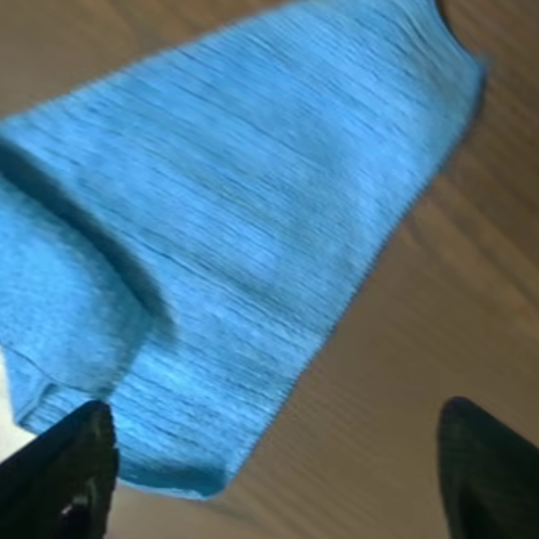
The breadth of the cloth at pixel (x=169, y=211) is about 18.3 cm.
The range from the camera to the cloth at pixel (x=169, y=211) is 27.3 cm.
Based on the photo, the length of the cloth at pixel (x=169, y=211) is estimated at 27.1 cm.
